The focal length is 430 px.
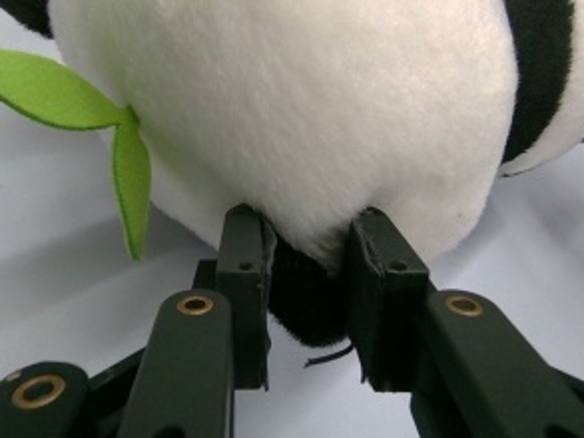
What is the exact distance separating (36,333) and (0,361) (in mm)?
11

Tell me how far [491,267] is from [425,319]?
0.618 feet

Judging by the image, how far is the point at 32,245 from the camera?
0.126 m

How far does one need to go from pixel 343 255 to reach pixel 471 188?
0.039m

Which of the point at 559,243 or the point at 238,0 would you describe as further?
the point at 559,243

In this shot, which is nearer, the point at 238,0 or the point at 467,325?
the point at 467,325

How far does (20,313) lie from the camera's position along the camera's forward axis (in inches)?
4.56

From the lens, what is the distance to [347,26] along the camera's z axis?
0.317ft

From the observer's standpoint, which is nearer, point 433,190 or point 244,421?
point 433,190

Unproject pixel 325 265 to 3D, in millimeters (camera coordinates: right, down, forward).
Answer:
(7, 11, 99)

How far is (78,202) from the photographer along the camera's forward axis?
14.1 centimetres

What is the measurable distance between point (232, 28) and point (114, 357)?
0.313 ft

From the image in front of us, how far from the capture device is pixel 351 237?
0.306 feet

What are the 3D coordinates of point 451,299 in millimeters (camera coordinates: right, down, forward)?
(26, 13, 74)

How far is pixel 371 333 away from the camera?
0.081 m

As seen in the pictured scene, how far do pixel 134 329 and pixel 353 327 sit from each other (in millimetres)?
73

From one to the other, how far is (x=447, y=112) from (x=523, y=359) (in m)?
0.070

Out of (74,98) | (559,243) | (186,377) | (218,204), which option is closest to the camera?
(186,377)

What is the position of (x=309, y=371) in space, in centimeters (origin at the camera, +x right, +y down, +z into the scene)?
(0.6, 5.4, 15.3)

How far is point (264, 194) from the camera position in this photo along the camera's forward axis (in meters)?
0.093

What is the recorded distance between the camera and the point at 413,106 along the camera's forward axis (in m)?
0.107

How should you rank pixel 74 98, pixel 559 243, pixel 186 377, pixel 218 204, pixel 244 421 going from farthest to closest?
pixel 559 243
pixel 244 421
pixel 218 204
pixel 74 98
pixel 186 377

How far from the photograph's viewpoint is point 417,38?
10.3cm
